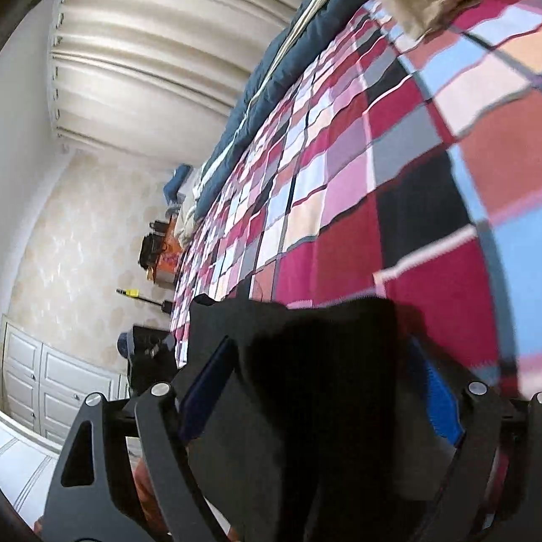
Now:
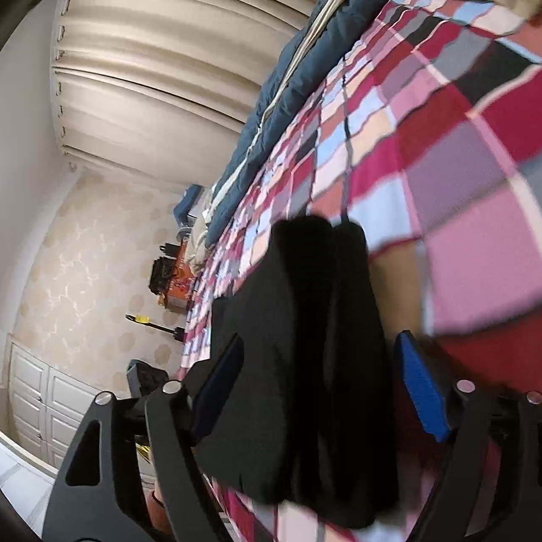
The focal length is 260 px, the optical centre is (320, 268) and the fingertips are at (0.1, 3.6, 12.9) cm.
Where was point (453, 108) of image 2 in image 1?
[358, 109]
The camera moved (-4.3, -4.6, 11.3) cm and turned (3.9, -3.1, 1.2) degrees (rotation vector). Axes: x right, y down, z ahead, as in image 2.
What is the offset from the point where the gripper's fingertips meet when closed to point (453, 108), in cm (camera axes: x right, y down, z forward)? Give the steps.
In image 1: (358, 109)
Lens distortion: too large to triangulate
Depth: about 14.5 cm
Right of the camera: about 9.9 cm
Down from the camera: about -11.9 cm
From the fingertips = (right, down, depth) - fingertips = (9.9, -11.9, 14.5) - (0.1, 3.6, 12.9) = (9.8, -15.5, 1.6) cm
Is that point where the fingertips would close? no
